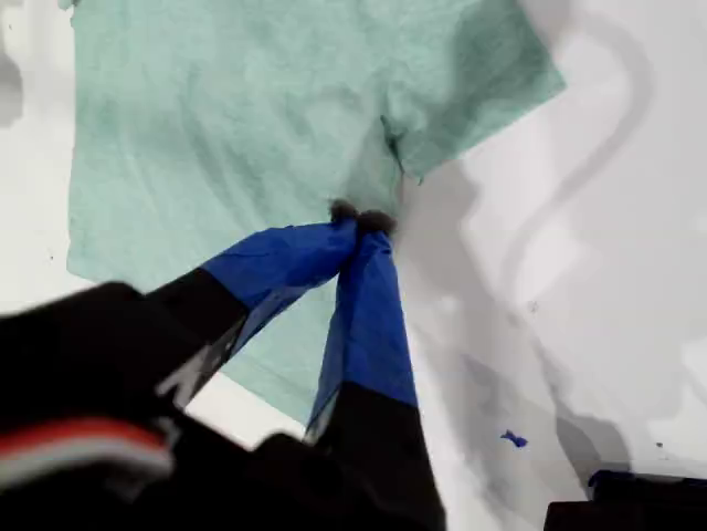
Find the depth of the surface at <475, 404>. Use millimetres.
The depth is 319 mm.
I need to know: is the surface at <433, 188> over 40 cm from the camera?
Nope.
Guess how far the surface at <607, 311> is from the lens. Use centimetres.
27.4 cm, roughly.
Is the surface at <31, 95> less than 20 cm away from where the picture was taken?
Nope.
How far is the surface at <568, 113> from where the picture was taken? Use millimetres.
264 mm.
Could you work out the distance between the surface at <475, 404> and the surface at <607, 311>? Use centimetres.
They're about 9.2 cm apart.
